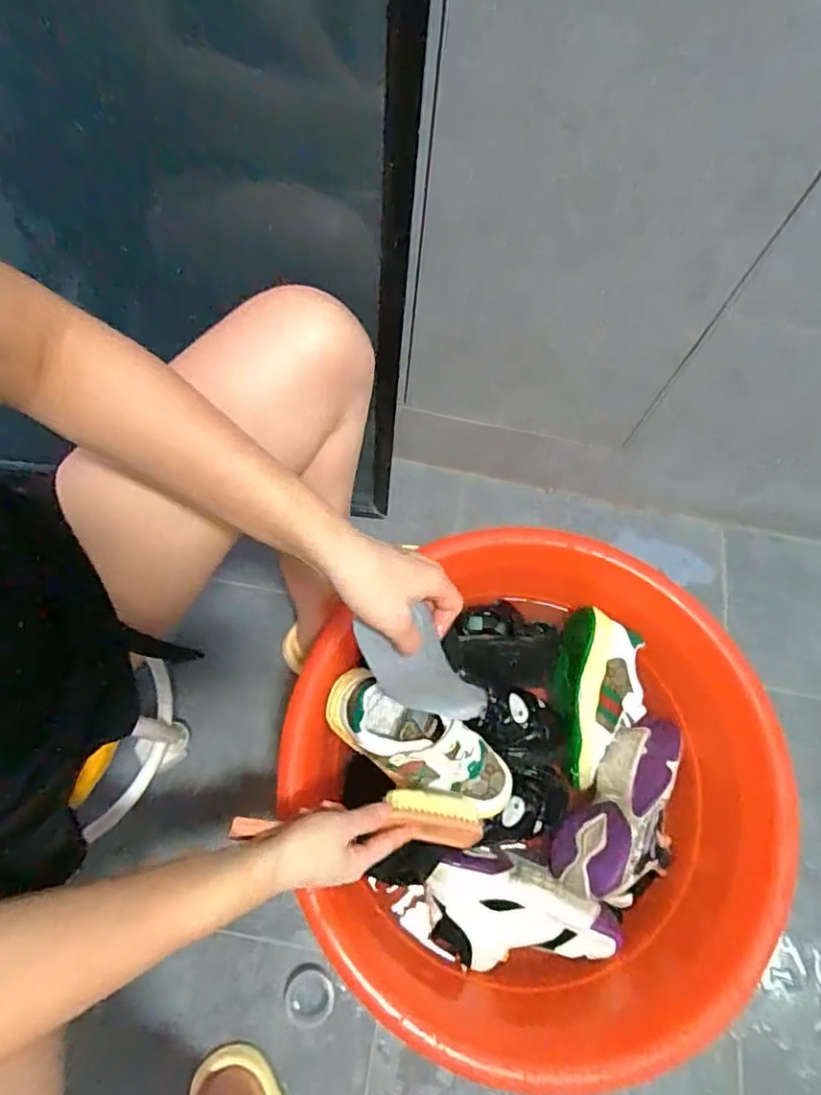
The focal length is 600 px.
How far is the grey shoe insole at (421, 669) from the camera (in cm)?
50.5
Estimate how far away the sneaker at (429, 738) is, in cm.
61.8
